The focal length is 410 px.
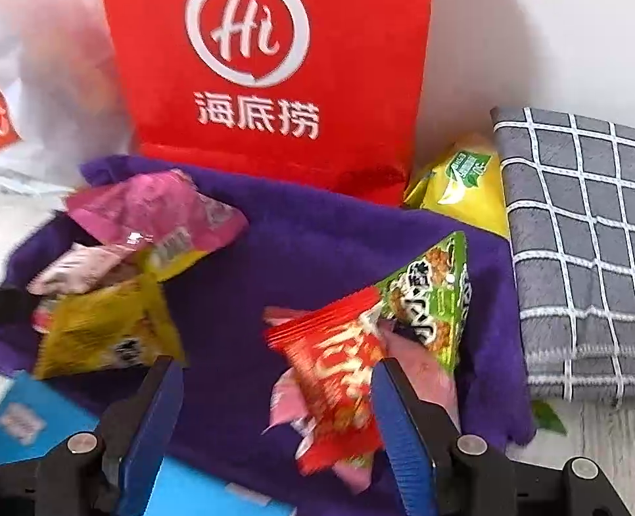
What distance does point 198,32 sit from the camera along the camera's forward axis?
23.1 centimetres

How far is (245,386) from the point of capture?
0.740ft

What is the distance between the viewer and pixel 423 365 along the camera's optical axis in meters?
0.205

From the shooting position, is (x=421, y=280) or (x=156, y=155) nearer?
(x=421, y=280)

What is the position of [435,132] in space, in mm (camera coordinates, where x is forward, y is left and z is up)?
(363, -114, 119)

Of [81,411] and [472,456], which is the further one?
[81,411]

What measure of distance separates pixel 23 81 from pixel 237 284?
0.802 feet

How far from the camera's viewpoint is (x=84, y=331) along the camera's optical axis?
7.29 inches

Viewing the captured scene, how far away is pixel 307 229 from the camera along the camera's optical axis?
307 millimetres

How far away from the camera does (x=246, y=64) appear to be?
0.243 meters

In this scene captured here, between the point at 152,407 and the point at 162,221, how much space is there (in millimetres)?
191

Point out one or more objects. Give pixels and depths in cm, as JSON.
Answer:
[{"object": "green packet", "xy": [434, 301], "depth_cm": 20.9}, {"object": "grey checked cloth", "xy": [624, 248], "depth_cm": 25.3}, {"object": "red paper bag", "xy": [269, 31], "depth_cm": 22.2}, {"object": "red packet", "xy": [335, 373], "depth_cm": 16.3}, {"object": "pink wrapper", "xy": [421, 373], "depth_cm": 20.2}]

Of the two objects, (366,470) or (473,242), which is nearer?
(366,470)

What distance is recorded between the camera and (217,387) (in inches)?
8.84

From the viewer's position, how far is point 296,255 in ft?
0.968

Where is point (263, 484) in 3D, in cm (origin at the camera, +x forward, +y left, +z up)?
(17.2, 2.4, -10.9)

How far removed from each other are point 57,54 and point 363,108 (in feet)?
0.826
